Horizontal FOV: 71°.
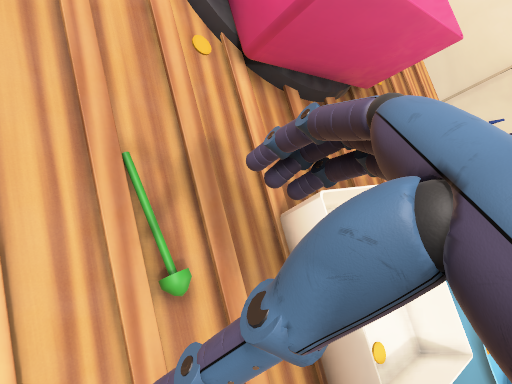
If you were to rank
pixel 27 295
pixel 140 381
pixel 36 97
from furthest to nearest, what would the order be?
pixel 36 97
pixel 140 381
pixel 27 295

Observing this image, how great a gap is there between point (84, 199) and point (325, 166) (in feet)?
0.93

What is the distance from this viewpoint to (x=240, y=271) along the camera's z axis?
1.543 feet

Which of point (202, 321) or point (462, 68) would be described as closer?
point (202, 321)

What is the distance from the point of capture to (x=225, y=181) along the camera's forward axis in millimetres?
521

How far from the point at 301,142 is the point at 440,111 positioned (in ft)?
0.31

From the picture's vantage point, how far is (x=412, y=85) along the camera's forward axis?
1.15 m

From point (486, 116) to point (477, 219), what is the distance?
1.69 meters

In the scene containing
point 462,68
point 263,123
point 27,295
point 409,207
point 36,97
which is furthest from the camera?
point 462,68

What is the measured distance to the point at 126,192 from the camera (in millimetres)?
404

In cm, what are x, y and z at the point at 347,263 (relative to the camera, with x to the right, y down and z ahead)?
(2.2, 1.7, 8.6)

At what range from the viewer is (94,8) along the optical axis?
0.47 meters

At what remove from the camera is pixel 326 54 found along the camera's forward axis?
64.5 cm

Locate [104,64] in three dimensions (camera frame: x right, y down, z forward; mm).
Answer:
(-193, -162, 454)

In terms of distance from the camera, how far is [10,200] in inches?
13.35

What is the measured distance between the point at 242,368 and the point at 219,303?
34.9 centimetres

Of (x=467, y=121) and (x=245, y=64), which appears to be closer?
(x=467, y=121)

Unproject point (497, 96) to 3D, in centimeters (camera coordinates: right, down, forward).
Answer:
(97.0, -38.4, 143.2)

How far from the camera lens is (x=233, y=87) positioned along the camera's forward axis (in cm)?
60.0

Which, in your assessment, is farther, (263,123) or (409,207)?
(263,123)

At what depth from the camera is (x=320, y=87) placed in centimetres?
73.2

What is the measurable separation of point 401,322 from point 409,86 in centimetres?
77.9

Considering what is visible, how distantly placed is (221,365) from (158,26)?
0.52m
